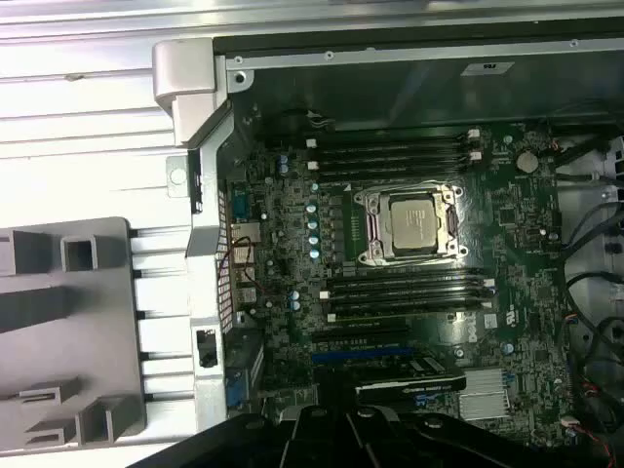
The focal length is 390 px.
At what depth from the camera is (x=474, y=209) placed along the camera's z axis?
361 millimetres

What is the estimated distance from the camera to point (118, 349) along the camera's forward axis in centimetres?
36.3

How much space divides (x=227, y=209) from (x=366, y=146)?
14.0cm

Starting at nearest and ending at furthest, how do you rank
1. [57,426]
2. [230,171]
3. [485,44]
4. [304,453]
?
[304,453], [485,44], [230,171], [57,426]

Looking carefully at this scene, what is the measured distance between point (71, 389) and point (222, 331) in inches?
9.50

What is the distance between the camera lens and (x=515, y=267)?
36.0cm

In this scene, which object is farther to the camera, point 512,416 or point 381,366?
point 512,416

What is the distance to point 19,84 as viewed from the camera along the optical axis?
1.232 feet

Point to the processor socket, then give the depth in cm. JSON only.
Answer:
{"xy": [409, 224], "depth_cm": 35.2}

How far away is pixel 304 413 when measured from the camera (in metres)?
0.118

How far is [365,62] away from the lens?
213 mm

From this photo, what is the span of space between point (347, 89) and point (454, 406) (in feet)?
0.961

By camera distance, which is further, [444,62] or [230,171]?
[230,171]

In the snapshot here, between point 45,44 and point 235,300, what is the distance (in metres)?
0.319

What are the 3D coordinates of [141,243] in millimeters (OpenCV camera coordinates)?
(-163, 3, 373)

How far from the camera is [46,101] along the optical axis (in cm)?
37.5

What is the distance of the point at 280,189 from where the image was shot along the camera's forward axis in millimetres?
359

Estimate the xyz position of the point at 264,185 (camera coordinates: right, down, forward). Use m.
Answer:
(-0.042, -0.050, 0.359)
